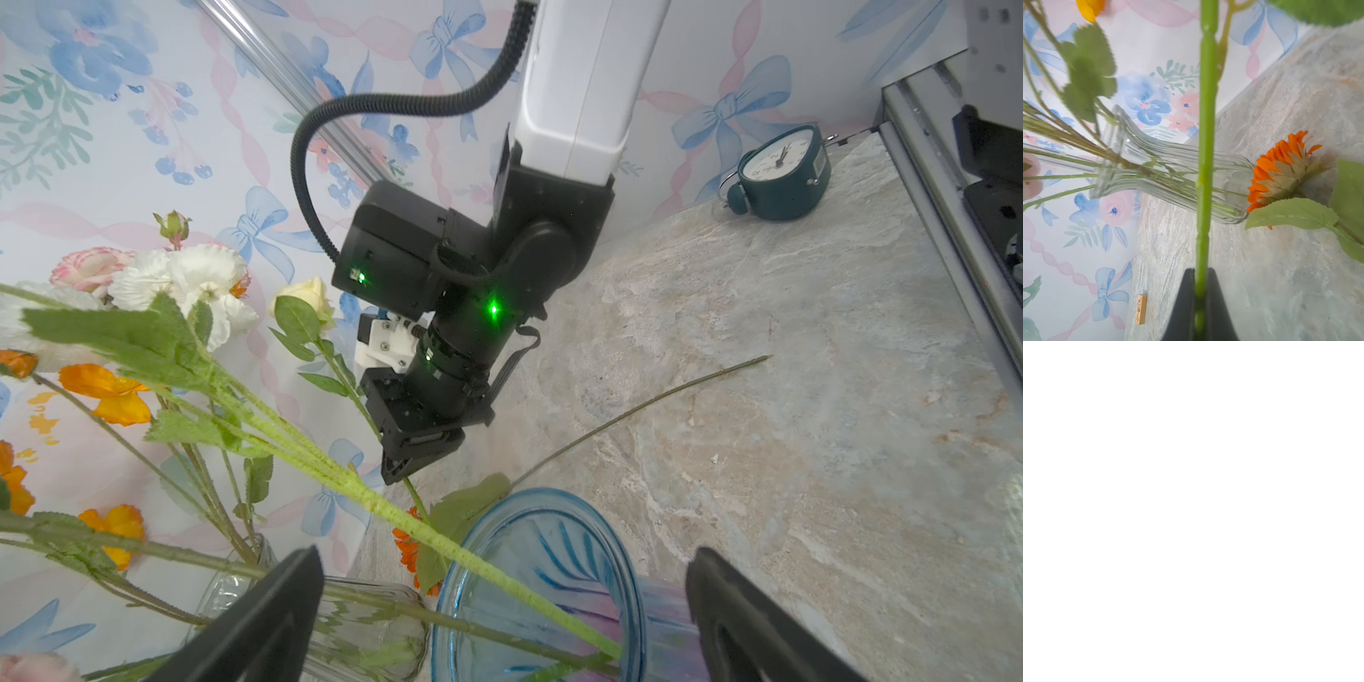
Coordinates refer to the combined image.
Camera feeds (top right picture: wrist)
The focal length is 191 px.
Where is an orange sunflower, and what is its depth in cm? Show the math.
Location: (1280, 174)
Edge pixels: (1265, 154), (1294, 191)
Span in the image = sqrt((1294 - 1265)^2 + (191 - 154)^2) = 47 px
Real span: about 4.8 cm
Depth = focal length * real span / span in the image = 191 * 4.8 / 47 = 19.5 cm
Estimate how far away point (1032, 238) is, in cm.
57.7
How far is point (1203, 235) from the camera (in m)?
0.086
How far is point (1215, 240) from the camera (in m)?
0.350
